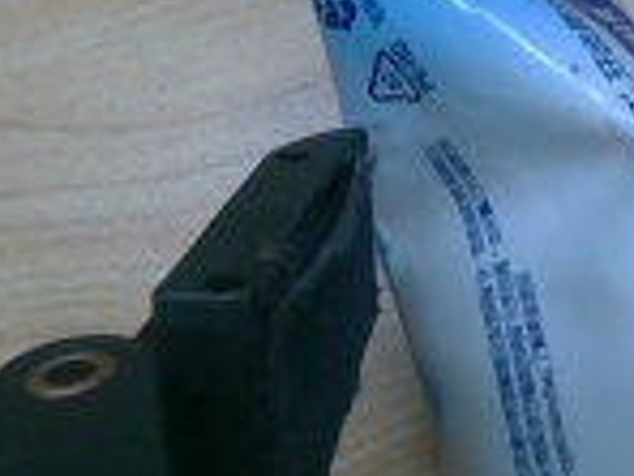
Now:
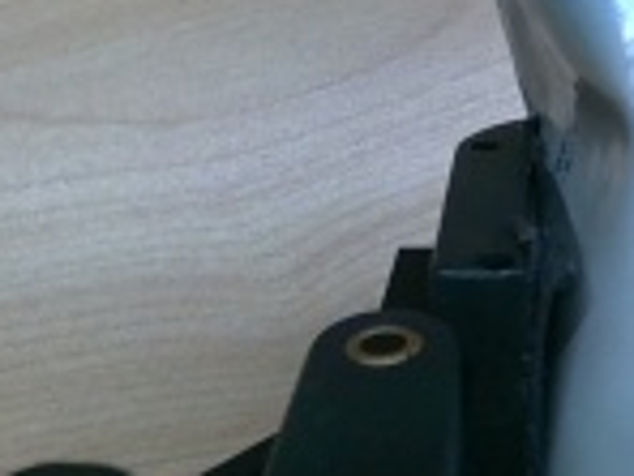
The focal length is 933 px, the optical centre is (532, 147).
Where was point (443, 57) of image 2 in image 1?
hidden
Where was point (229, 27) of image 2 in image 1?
[197, 13]
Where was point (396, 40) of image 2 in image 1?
hidden
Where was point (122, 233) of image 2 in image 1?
[48, 266]
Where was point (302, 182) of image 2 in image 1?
hidden
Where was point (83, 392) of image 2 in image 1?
out of view
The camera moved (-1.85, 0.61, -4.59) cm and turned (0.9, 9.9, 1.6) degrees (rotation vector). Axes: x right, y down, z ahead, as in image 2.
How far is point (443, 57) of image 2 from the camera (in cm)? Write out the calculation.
Same point in image 1: hidden, so can't triangulate
Depth ≈ 18.3 cm
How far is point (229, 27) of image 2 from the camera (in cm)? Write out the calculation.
Same point in image 1: (197, 13)
Lens distortion: small
Corrected for the turn = (197, 13) rotated by (-0.9, -9.9, -1.6) degrees = (-2, 30)
Parallax in x = -2 − 229 = -231 px
Pixels from centre = -2 − 532 = -534 px
Depth = (focal length × move right − pixels from centre × move ahead) / parallax = (933 × (-1.85) − (-534) × (-4.59)) / (-231) = (-1726.05 − 2451.06) / (-231) = -4177.11 / (-231) = 18.1 cm
